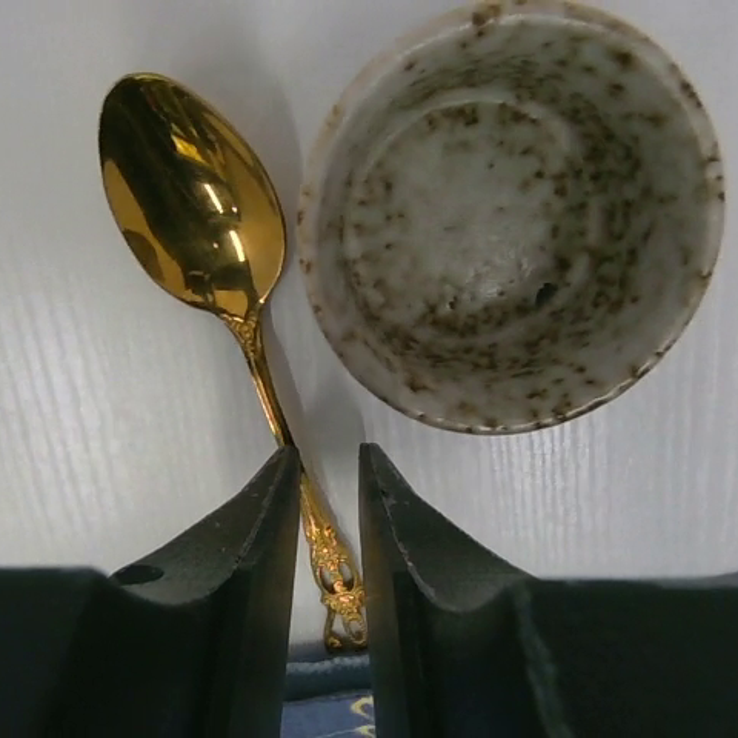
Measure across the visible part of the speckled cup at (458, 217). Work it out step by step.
Physical span ≈ 7.0 cm
Endpoints: (300, 217), (723, 217)
Apparent span = 723 − 300 = 423 px
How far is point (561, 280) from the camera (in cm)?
13.6
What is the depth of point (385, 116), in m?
0.114
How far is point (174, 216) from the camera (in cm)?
12.2
